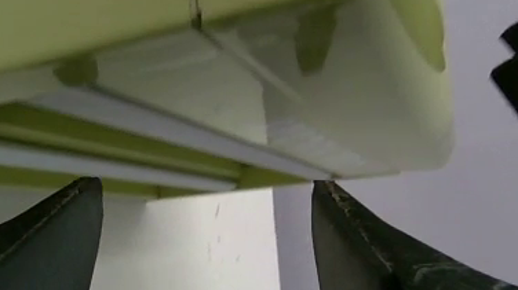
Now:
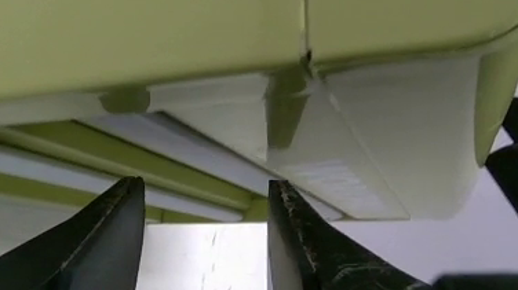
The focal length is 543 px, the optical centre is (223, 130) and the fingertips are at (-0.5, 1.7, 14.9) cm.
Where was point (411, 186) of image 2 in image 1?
[377, 138]
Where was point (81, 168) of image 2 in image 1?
[56, 149]
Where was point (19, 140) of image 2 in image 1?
out of view
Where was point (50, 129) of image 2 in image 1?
[8, 113]
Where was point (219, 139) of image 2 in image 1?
[174, 111]
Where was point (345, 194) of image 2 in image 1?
[319, 153]
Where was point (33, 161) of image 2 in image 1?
[3, 146]
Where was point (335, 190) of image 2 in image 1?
[307, 149]
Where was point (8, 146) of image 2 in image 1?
out of view
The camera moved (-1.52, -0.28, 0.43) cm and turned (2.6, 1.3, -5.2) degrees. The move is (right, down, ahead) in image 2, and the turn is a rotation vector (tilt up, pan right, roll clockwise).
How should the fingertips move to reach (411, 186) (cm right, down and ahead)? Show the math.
Same point in image 1: (377, 138)
Lens distortion: small
Corrected for the turn = (377, 138) rotated by (-2.6, -1.3, 5.2) degrees = (362, 176)
Disparity in x = 362 - 411 = -49 px
Pixels from centre = 362 - 223 = 139 px
Depth = (focal length * move right - pixels from centre * move ahead) / disparity = (543 * (-1.52) - 139 * 0.43) / (-49) = (-825.36 - 59.77) / (-49) = -885.13 / (-49) = 18.1 cm
Right of the camera = (x - centre x) * depth / focal length = (411 - 223) * 18.1 / 543 = 6.3 cm
Down from the camera = (y - centre y) * depth / focal length = (186 - 130) * 18.1 / 543 = 1.9 cm
Offset = (right, down, depth) - fingertips = (6.3, 1.9, 18.1) - (-0.5, 1.7, 14.9) = (6.8, 0.2, 3.2) cm
Would closing now pinch that exact spot? no
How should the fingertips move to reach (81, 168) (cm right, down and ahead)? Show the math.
Same point in image 1: (56, 149)
Lens distortion: small
Corrected for the turn = (56, 149) rotated by (-2.6, -1.3, 5.2) degrees = (40, 158)
Disparity in x = 40 - 81 = -41 px
Pixels from centre = 40 - 223 = -183 px
Depth = (focal length * move right - pixels from centre * move ahead) / disparity = (543 * (-1.52) - (-183) * 0.43) / (-41) = (-825.36 - (-78.69)) / (-41) = -746.67 / (-41) = 18.2 cm
Right of the camera = (x - centre x) * depth / focal length = (81 - 223) * 18.2 / 543 = -4.8 cm
Down from the camera = (y - centre y) * depth / focal length = (168 - 130) * 18.2 / 543 = 1.3 cm
Offset = (right, down, depth) - fingertips = (-4.8, 1.3, 18.2) - (-0.5, 1.7, 14.9) = (-4.3, -0.4, 3.3) cm
Would closing now pinch that exact spot? no
